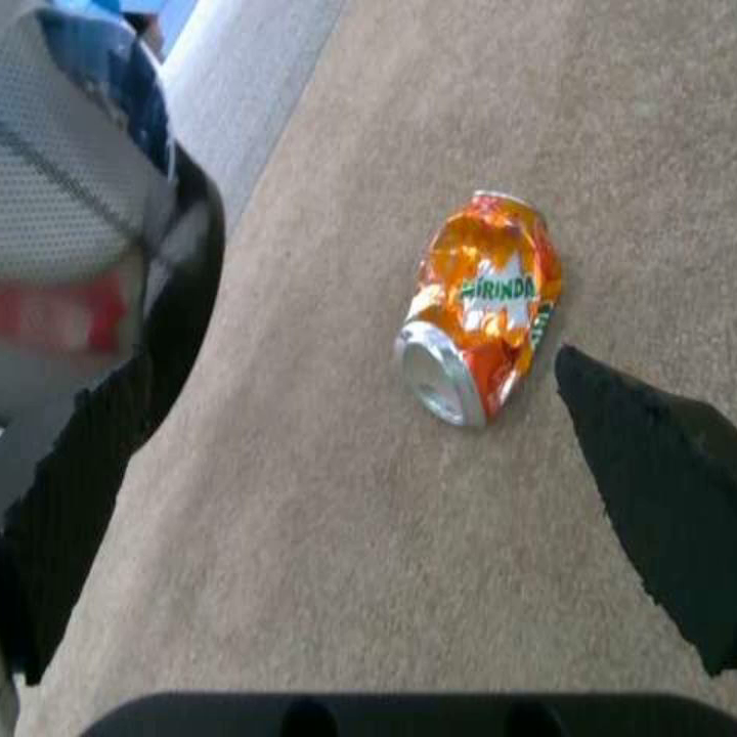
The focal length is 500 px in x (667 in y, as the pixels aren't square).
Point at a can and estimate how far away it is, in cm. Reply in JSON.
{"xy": [490, 277], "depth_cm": 30.2}
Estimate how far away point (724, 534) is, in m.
0.075
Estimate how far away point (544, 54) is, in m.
0.399
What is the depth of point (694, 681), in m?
0.188
